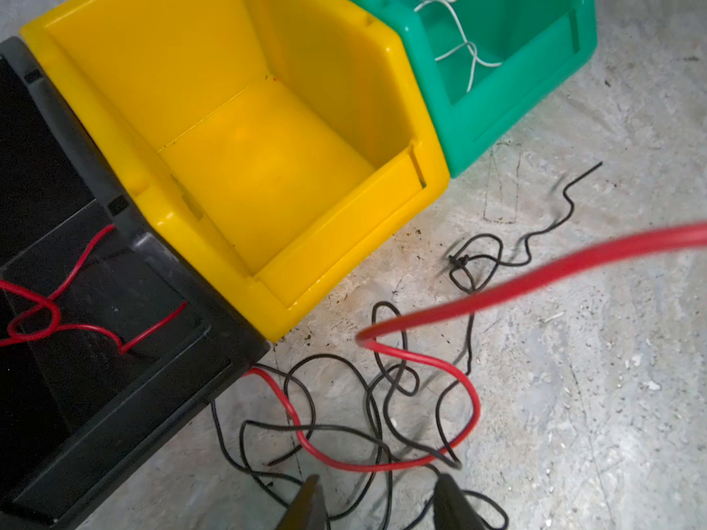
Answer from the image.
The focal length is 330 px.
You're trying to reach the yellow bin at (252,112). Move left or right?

Left.

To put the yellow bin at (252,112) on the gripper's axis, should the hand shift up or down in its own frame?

Up.

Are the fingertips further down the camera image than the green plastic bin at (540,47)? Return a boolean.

True.

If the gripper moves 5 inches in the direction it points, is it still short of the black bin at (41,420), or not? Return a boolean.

False

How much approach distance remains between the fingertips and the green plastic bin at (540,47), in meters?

0.152 meters.

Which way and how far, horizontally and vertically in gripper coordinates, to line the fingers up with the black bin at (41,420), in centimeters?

Left 16.5 centimeters and down 3.5 centimeters.

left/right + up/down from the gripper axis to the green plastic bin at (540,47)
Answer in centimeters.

Right 9.1 centimeters and up 12.3 centimeters.

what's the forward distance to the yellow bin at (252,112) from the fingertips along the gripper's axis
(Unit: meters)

0.201 meters.

